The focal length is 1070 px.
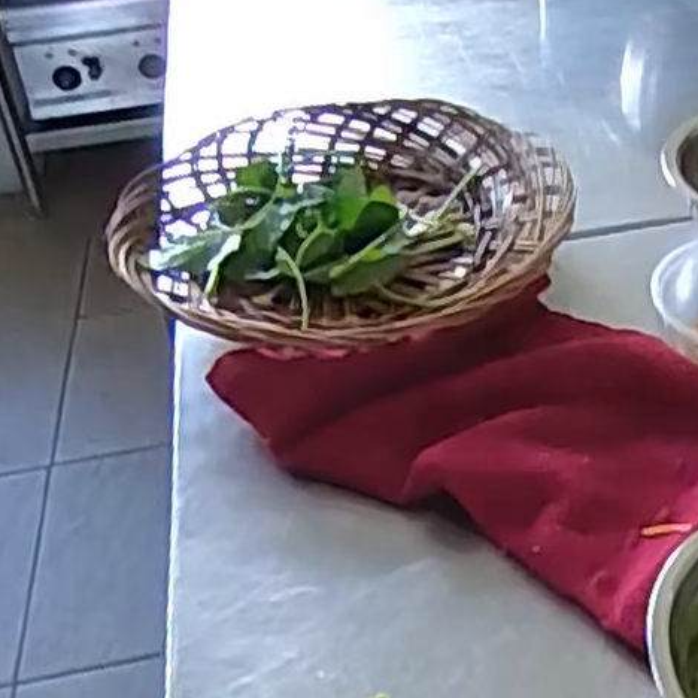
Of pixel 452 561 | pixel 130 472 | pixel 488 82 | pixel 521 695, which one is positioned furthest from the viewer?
pixel 130 472

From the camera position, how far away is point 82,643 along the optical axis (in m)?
1.498

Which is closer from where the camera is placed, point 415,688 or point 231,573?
point 415,688

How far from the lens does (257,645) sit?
1.437 ft

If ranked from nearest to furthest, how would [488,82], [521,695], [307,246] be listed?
1. [521,695]
2. [307,246]
3. [488,82]

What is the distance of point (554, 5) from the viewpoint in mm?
923

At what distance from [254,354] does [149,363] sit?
4.833 ft

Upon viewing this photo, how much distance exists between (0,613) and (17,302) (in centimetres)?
74.2

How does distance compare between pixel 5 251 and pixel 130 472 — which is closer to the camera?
pixel 130 472

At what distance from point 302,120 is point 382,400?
0.265 m

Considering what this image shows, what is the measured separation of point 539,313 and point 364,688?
0.228 meters

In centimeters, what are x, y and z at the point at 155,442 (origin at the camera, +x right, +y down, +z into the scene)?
(-30.0, 14.3, 173.6)

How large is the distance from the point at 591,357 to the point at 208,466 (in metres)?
0.190

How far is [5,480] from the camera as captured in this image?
1.738 metres

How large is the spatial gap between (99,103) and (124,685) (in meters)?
1.201

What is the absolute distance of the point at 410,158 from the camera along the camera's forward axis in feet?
2.212

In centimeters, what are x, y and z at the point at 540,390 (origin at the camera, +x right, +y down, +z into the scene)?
(9.1, 1.9, 50.6)

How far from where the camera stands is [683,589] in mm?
397

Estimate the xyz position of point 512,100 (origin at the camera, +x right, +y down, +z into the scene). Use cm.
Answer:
(12.3, -18.8, 78.7)

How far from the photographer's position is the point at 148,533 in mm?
1624

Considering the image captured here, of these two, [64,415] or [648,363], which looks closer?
[648,363]

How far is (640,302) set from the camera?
58.9cm

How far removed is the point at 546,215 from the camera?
1.926 ft
